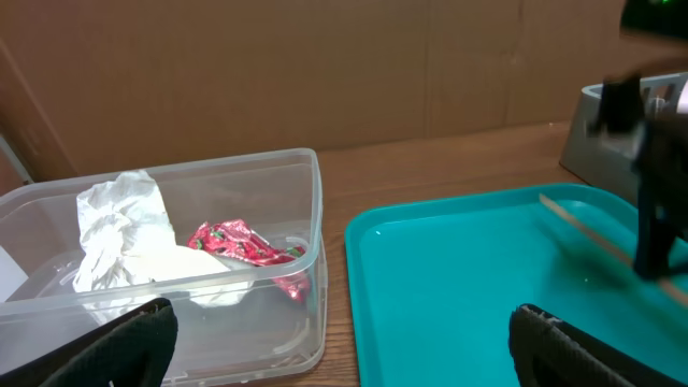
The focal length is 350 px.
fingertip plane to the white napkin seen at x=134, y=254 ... 19.0 centimetres
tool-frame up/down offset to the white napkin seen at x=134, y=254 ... Down by 11.7 centimetres
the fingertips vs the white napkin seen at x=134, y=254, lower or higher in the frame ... Lower
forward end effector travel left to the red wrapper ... 22.2 centimetres
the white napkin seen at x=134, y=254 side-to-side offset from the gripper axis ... Left by 19.3 centimetres
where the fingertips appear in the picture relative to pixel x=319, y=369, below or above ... Above
